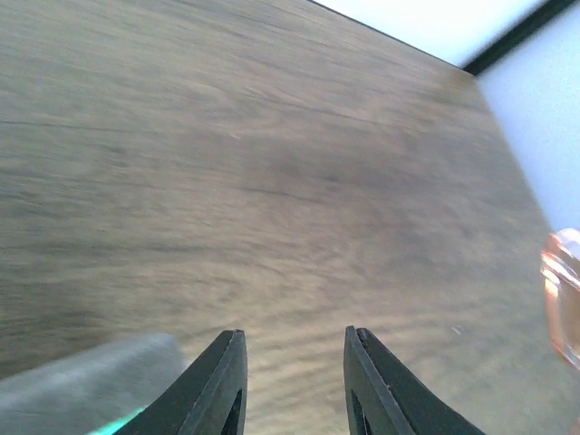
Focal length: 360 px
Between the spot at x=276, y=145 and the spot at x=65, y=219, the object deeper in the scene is the spot at x=276, y=145.
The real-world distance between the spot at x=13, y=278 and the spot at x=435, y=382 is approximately 28.2 cm.
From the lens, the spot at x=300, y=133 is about 30.8 cm away.
